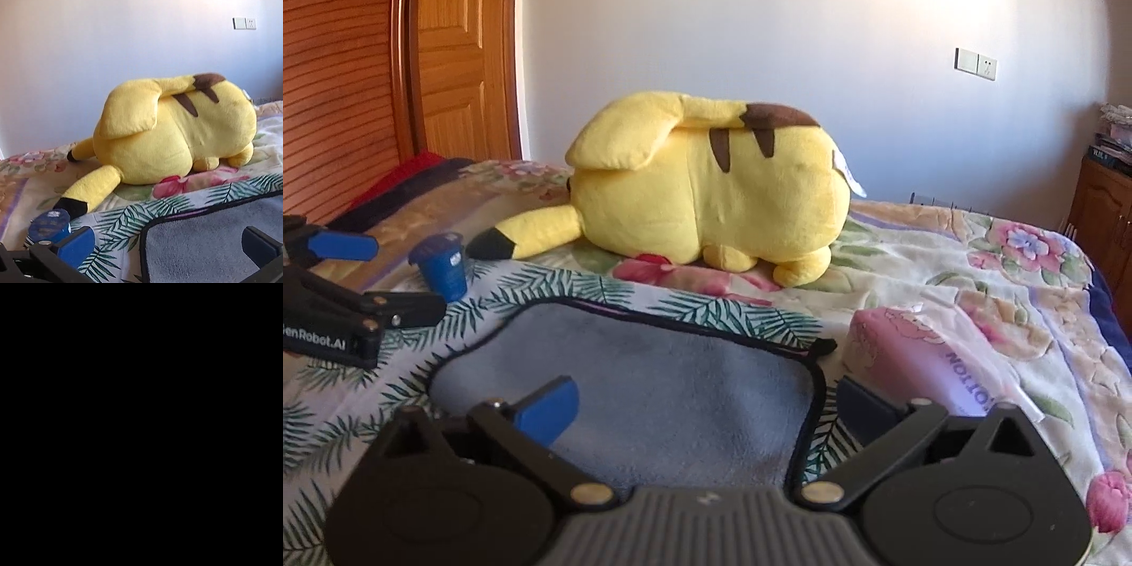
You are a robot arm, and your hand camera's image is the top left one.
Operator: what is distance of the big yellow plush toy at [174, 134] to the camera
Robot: Approximately 47.2 centimetres.
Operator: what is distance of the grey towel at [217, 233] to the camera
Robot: Approximately 29.1 centimetres.
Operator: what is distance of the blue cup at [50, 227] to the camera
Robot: Approximately 28.7 centimetres.
